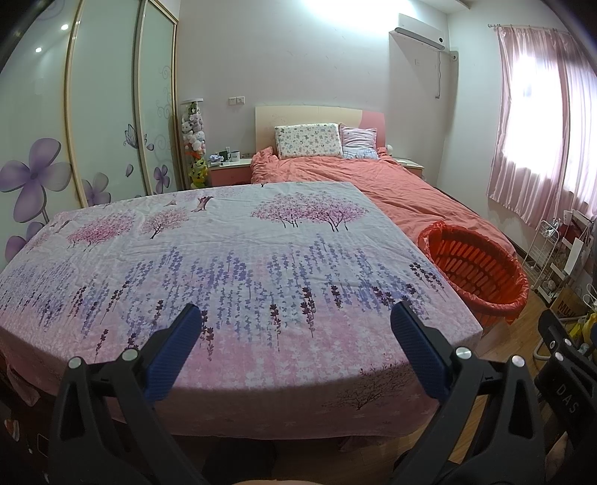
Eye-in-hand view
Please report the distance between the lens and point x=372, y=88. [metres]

2.11 meters

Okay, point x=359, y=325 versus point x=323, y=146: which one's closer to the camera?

point x=359, y=325

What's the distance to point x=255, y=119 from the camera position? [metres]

2.09 meters

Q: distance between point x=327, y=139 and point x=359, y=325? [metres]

2.23 meters

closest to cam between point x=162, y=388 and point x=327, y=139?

point x=162, y=388

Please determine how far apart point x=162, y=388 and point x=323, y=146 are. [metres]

2.34 meters

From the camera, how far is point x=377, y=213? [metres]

0.50 meters

